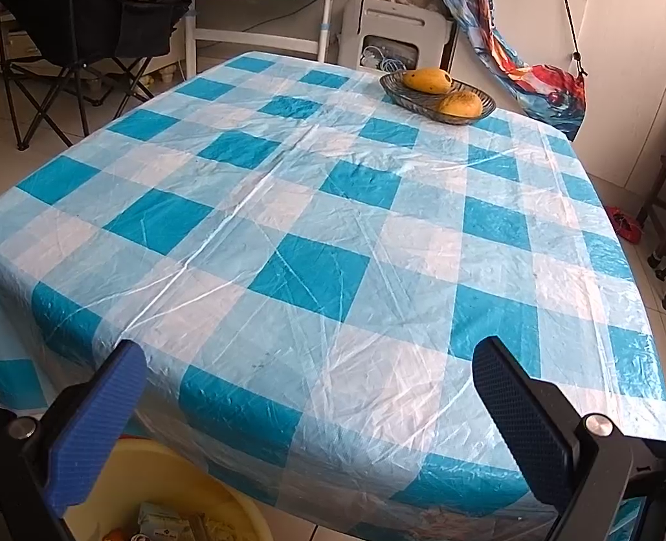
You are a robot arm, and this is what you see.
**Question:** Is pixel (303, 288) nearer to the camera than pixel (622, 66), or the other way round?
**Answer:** Pixel (303, 288)

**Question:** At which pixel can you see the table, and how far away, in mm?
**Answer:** (309, 239), 244 millimetres

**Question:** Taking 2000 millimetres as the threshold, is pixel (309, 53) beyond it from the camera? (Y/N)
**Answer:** N

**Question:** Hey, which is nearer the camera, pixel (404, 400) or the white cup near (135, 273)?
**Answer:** Not visible

